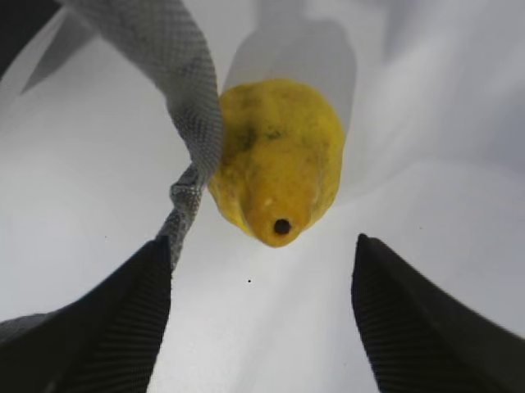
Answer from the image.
Estimate the distance between the camera and the lumpy yellow pear. Round it. Spell it out.
Fourteen centimetres
